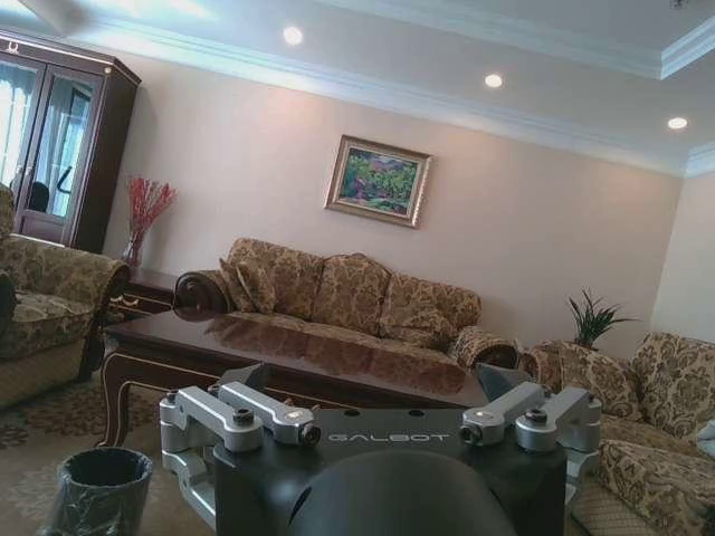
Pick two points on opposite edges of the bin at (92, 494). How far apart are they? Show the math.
True span ~ 22.0 cm
Endpoints: (58, 486), (143, 506)
Apparent span = sqrt((143 - 58)**2 + (506 - 486)**2) = 87 px
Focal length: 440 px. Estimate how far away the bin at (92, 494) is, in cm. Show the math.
Depth = focal length * true span / apparent span = 440 * 22.0 / 87 = 111.3 cm
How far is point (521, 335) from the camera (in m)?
3.738
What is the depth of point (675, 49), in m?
2.606
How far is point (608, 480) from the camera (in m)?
1.725
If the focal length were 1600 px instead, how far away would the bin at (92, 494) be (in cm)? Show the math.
Depth = focal length * true span / apparent span = 1600 * 22.0 / 87 = 404.6 cm
